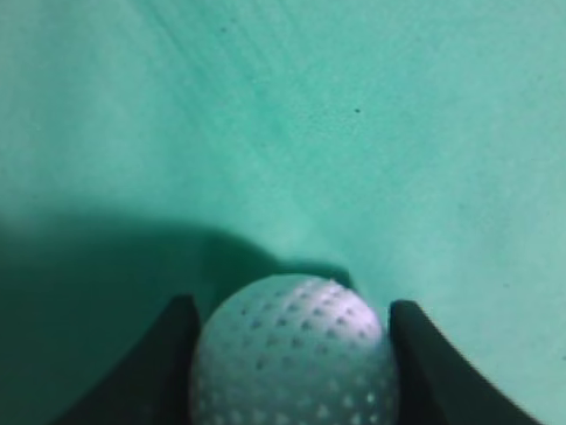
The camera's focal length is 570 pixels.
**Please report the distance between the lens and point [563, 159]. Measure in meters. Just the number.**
0.122

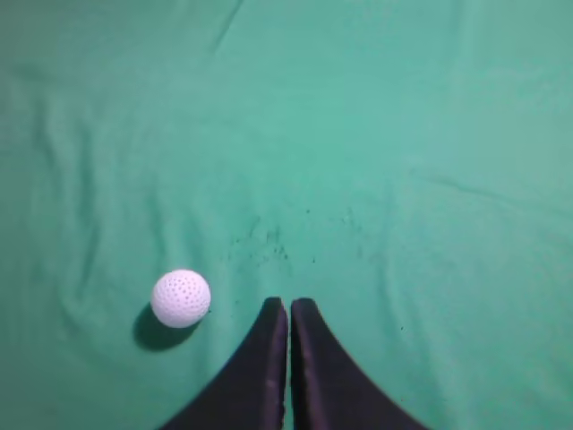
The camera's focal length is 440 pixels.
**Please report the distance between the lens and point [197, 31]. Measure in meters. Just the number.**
0.484

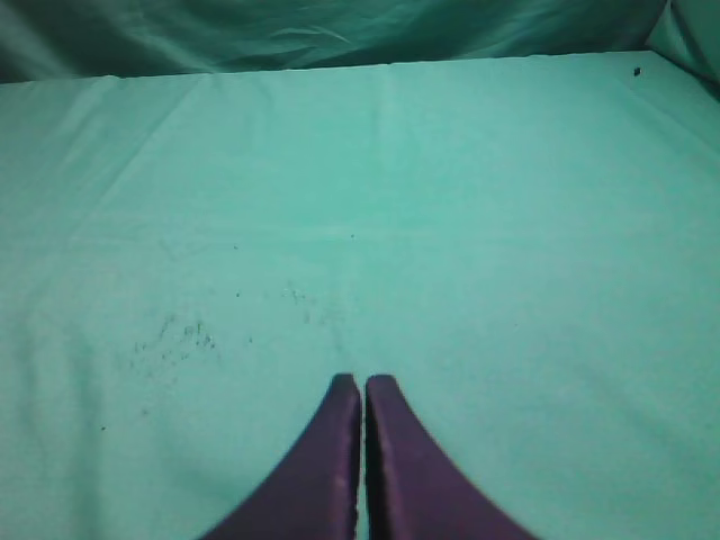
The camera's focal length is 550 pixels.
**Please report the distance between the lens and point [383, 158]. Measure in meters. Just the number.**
0.480

